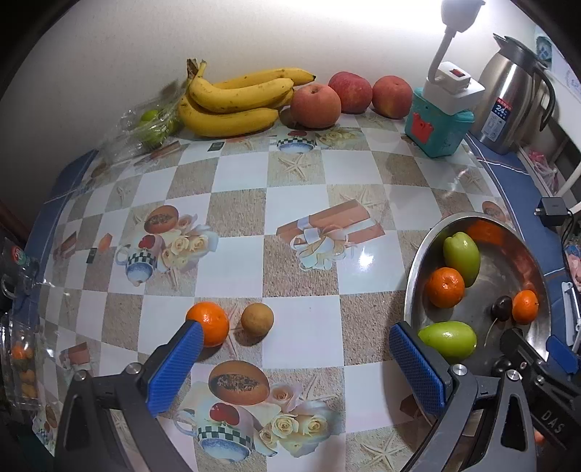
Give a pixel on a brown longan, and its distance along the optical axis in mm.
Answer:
[257, 318], 163 mm

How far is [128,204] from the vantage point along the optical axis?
0.822ft

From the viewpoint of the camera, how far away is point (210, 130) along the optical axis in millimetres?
274

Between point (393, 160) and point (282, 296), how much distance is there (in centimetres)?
22.3

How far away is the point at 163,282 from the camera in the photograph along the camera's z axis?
202 mm

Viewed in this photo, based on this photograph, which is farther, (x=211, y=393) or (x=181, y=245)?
(x=181, y=245)

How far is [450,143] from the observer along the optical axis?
0.230 m

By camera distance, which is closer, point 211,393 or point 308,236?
point 211,393

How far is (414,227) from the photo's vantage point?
0.211m

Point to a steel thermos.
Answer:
[508, 102]

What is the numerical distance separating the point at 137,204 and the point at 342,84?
1.160 feet

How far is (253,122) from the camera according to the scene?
27.0cm

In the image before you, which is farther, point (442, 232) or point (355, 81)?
point (355, 81)

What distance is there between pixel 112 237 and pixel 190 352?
256 millimetres

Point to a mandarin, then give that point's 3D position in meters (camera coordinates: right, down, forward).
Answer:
(212, 323), at (-0.061, 0.051, 0.155)

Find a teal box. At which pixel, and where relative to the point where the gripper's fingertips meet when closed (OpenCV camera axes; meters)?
(436, 127), offset (0.189, -0.205, 0.086)

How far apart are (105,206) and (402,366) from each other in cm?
41.2

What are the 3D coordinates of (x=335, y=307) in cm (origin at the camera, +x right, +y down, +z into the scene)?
(3.5, 4.4, 18.5)

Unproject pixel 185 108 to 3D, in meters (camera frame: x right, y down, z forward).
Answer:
(-0.171, -0.232, 0.264)

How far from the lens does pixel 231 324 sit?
183 millimetres

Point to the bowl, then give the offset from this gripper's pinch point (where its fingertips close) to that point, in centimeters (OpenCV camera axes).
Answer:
(414, 276), offset (9.6, -1.8, 2.8)

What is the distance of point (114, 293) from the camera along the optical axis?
0.650ft
